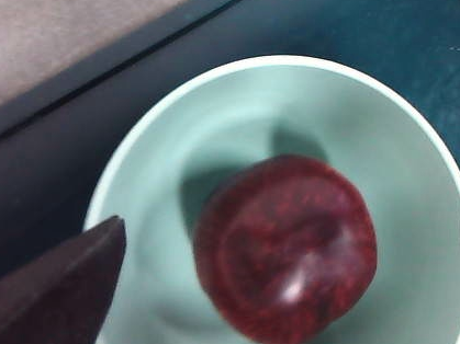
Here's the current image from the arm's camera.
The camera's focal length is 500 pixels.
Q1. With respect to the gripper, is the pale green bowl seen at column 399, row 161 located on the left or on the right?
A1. My answer: right.

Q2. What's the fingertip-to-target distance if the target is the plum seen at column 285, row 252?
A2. That's about 32 mm.

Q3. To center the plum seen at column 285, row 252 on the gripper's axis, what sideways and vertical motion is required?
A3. You'd move 4 mm to the left and 24 mm down.

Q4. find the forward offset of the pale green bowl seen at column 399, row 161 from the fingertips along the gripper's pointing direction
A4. Approx. 56 mm.

